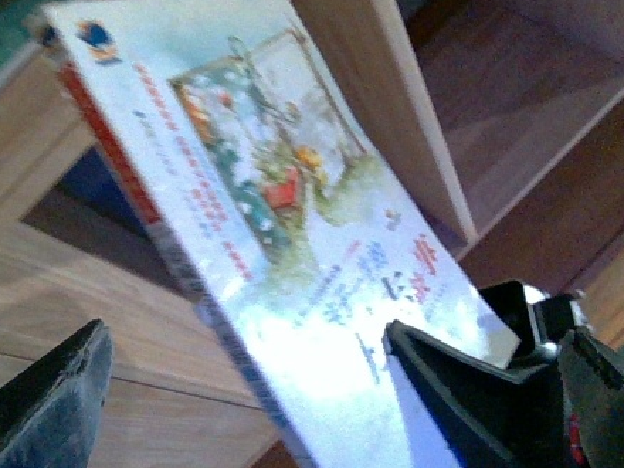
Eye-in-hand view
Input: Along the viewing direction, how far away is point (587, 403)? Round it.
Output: 10 centimetres from the camera.
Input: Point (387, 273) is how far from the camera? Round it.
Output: Roughly 25 centimetres.
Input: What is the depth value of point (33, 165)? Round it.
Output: The camera is 29 centimetres from point (33, 165).
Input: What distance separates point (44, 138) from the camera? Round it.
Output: About 29 centimetres from the camera.
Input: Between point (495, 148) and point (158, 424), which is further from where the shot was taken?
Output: Point (495, 148) is the more distant one.
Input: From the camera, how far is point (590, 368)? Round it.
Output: Approximately 10 centimetres.
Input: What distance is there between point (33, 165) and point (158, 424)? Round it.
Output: Somewhere around 35 centimetres.
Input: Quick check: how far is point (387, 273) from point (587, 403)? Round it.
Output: Around 15 centimetres.
